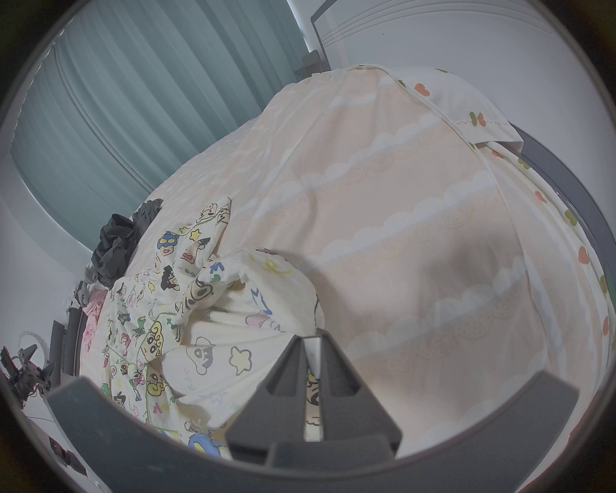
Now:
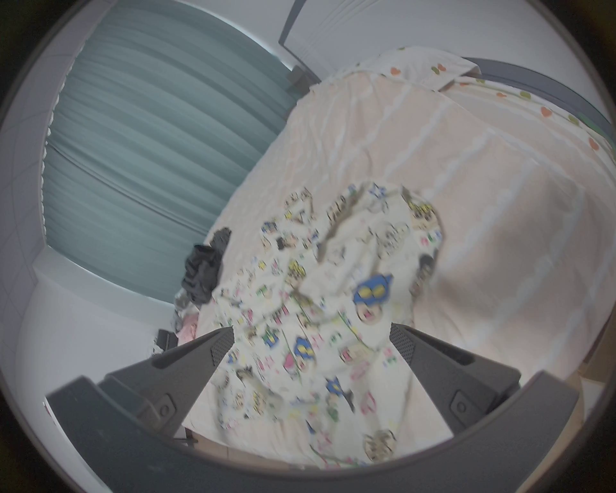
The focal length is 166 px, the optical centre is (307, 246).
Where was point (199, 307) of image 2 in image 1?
[106, 287]
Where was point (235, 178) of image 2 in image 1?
[201, 143]
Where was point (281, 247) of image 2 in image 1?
[164, 285]
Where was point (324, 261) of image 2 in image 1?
[185, 355]
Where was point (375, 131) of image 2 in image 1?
[345, 166]
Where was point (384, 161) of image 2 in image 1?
[333, 230]
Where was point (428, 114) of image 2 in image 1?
[449, 182]
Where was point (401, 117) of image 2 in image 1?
[400, 163]
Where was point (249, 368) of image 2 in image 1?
[123, 398]
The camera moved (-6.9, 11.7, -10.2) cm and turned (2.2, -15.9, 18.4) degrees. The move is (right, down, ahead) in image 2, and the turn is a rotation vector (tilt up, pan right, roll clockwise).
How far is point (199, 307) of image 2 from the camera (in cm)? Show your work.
Same point in image 1: (106, 287)
Lens distortion: too large to triangulate
Depth by eye ≈ 71.9 cm
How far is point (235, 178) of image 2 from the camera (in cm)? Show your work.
Same point in image 1: (201, 143)
Lens distortion: too large to triangulate
Depth by eye ≈ 140.5 cm
